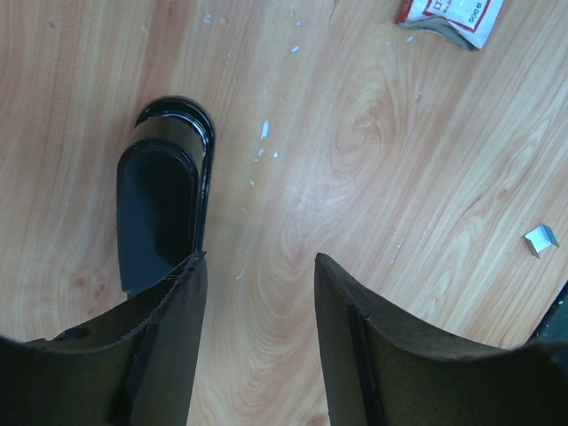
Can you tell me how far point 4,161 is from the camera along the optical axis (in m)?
0.170

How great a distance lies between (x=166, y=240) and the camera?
0.137 meters

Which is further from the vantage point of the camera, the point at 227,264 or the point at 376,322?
the point at 227,264

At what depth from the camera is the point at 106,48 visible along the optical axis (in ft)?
0.528

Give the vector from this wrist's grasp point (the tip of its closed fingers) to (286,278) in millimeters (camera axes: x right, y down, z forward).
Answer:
(10, 18, 66)

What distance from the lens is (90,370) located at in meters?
0.045

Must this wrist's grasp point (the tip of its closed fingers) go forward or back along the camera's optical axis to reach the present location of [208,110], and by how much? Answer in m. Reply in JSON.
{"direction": "forward", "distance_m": 0.028}

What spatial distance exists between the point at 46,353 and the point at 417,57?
0.191 m

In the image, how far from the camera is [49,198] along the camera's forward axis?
179 mm

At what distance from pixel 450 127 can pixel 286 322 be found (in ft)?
0.455

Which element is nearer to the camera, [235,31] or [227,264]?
[235,31]

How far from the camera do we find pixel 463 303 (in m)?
0.241

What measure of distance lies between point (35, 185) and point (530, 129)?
0.251 metres

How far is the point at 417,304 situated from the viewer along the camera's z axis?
0.773 feet

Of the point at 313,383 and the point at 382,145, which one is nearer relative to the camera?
the point at 382,145

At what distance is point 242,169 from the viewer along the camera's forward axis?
189 mm

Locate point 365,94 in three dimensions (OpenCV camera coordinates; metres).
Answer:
(0.038, -0.057, 0.186)

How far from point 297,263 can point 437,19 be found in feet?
0.438

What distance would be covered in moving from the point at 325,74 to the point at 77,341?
0.154 meters

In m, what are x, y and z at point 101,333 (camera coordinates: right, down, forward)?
(-0.036, 0.023, 0.072)

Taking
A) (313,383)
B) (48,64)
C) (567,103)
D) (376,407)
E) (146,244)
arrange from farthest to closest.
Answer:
(313,383) > (567,103) > (48,64) > (146,244) > (376,407)

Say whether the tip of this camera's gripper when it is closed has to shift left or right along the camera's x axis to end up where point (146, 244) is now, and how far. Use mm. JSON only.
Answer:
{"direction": "left", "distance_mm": 41}

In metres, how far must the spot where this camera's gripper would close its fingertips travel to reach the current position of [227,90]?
0.081

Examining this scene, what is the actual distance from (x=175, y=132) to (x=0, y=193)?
0.352 feet

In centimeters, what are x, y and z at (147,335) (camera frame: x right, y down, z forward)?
(-2.6, 2.4, 7.2)

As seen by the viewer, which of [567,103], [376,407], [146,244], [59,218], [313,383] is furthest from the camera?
[313,383]

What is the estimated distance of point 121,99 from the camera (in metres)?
0.169
